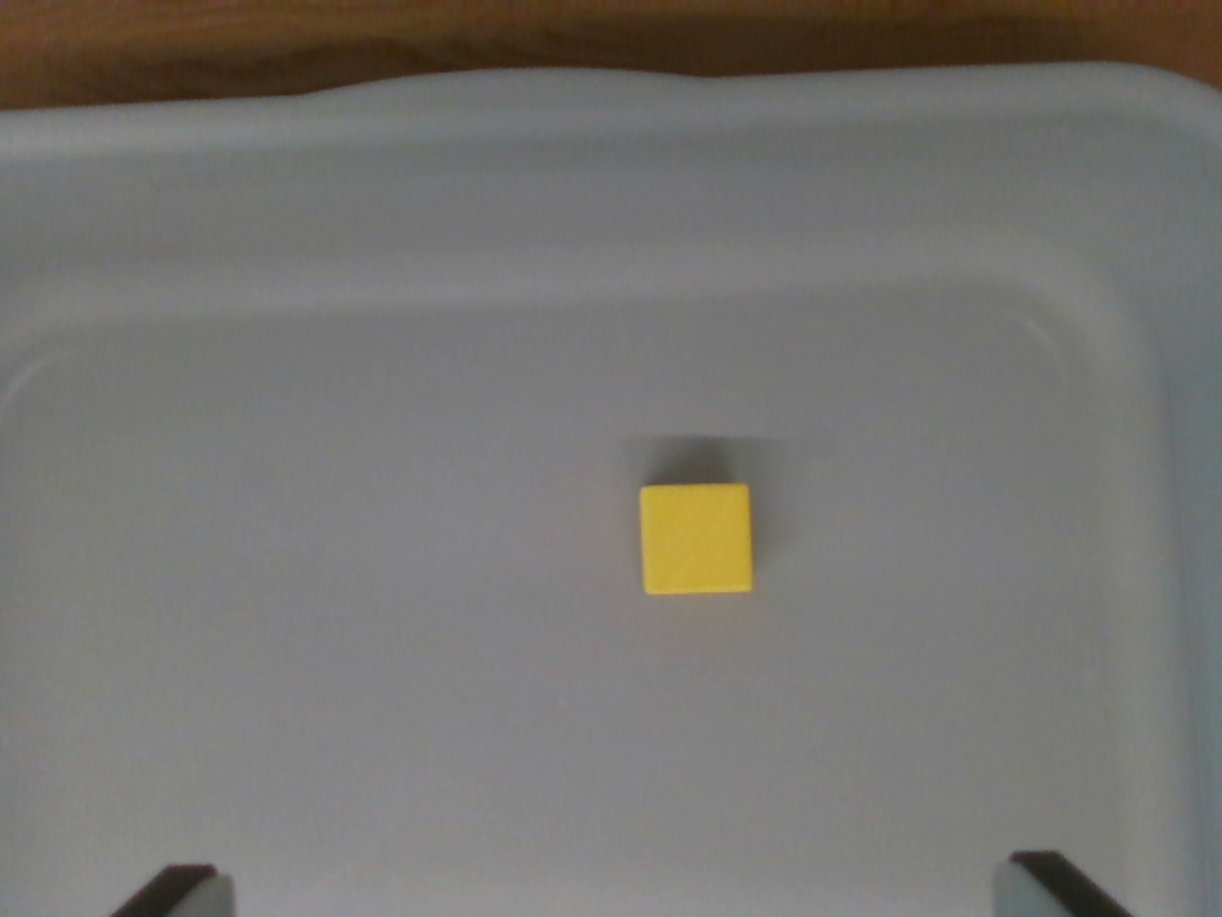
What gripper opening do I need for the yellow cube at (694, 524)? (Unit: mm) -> 42
